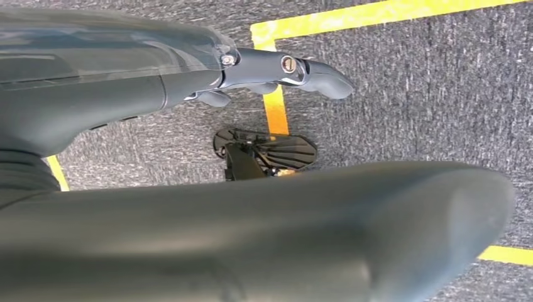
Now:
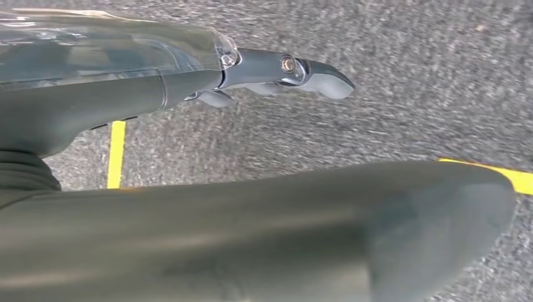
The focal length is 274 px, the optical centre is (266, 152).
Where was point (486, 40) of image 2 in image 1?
out of view
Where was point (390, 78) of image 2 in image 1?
out of view
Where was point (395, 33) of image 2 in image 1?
out of view
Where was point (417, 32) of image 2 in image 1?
out of view
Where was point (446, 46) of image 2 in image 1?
out of view
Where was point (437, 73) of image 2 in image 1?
out of view
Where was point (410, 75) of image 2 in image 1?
out of view
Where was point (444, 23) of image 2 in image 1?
out of view
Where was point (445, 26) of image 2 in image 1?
out of view
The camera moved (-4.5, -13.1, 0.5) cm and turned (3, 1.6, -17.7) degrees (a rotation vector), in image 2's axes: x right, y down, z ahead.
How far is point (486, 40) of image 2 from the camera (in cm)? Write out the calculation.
Same point in image 1: out of view, so can't triangulate
Estimated depth: about 29.4 cm
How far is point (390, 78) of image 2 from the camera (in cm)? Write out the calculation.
Same point in image 1: out of view, so can't triangulate
Estimated depth: about 33.9 cm
